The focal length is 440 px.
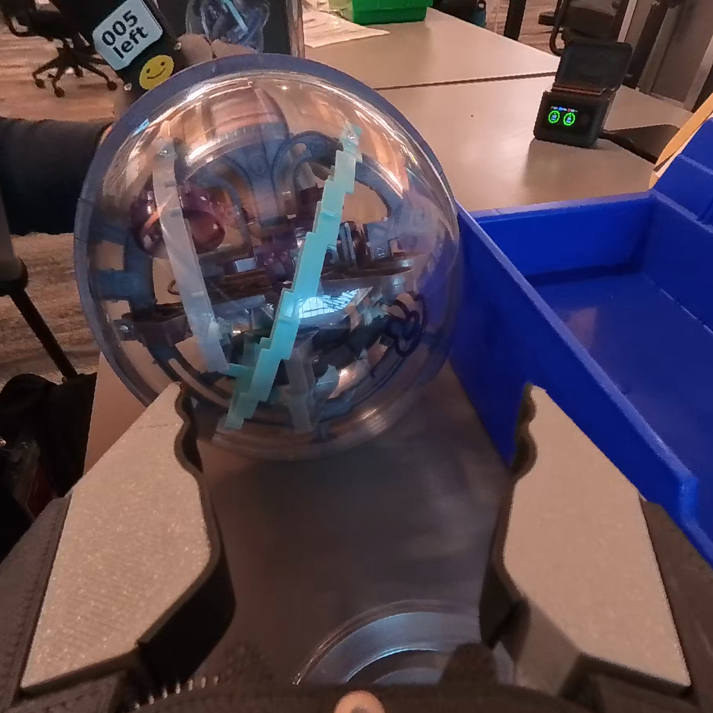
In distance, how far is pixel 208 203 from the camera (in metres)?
0.15

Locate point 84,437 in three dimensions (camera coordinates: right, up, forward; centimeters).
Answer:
(-27.6, -8.5, 43.6)

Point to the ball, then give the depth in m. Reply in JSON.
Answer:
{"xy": [266, 260], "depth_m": 0.148}

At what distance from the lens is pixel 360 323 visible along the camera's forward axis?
0.503ft

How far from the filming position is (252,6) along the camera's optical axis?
2.020 feet

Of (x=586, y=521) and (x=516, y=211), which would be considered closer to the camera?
(x=586, y=521)

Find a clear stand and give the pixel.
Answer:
[378, 653]

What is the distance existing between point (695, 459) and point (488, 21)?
5.38m

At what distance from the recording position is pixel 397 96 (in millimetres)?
745

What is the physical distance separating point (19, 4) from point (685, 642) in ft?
16.30

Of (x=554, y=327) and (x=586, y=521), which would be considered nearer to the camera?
(x=586, y=521)

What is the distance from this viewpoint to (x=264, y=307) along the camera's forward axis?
145 mm

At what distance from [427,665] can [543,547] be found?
12.3 centimetres

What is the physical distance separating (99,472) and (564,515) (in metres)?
0.09

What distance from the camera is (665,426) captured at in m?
0.24

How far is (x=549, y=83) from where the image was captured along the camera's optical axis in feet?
2.60

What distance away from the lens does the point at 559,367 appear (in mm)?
153

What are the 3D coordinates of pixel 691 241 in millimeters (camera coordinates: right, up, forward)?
(236, 77, 322)

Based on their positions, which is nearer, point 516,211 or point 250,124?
point 250,124
